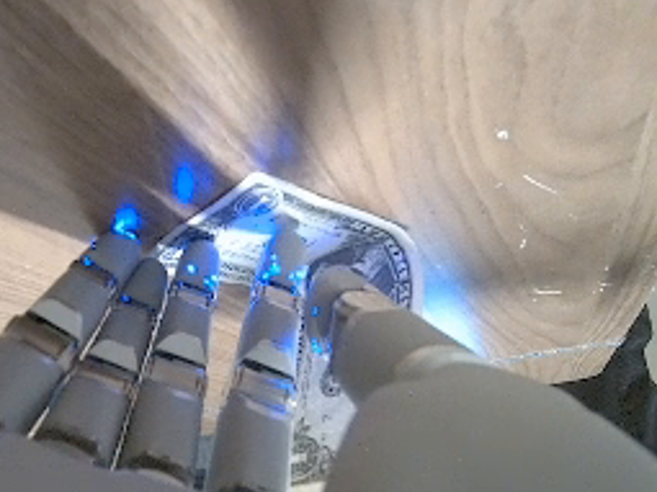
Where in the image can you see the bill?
[377, 266]

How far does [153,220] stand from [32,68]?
6.5cm

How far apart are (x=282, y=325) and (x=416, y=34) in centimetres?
6.1

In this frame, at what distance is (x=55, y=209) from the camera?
154 millimetres

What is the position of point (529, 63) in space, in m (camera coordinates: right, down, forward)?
(0.040, -0.035, 0.143)

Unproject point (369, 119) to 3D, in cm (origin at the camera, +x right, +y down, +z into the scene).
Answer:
(0.8, -2.7, 14.9)

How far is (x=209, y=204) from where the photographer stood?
167 mm

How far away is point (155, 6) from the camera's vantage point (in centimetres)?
10.3

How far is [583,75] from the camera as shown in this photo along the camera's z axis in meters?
0.15

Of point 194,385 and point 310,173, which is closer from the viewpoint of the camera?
point 194,385

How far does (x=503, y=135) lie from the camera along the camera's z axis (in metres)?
0.17

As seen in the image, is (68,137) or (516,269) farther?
(516,269)

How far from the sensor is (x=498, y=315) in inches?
13.43

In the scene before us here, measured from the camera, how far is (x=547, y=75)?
148mm

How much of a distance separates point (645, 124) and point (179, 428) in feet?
0.47

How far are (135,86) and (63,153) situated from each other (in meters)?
0.03

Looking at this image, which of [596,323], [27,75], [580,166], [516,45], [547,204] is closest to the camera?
[27,75]

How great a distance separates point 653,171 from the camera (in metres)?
0.21
